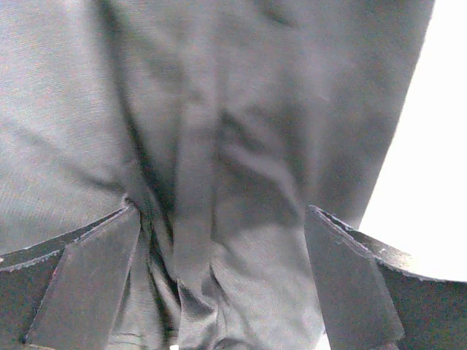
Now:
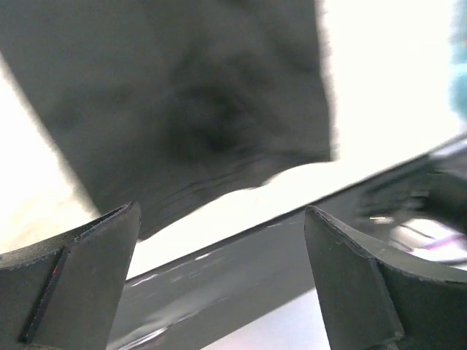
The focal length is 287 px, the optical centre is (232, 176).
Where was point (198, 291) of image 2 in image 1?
out of view
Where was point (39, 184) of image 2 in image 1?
hidden
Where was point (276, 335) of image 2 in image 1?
out of view
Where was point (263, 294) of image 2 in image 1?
out of view
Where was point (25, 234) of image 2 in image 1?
hidden
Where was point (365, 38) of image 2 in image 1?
out of view
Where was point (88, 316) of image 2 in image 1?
on the gripper
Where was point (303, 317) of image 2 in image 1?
out of view
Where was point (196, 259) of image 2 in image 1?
out of view
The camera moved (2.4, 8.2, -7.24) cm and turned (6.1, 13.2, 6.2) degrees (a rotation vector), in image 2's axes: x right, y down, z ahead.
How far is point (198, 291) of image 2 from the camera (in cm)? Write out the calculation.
In image 1: out of view, so can't triangulate
Depth ≈ 29.1 cm
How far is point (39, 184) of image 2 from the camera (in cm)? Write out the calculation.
In image 1: hidden, so can't triangulate
Depth ≈ 20.7 cm
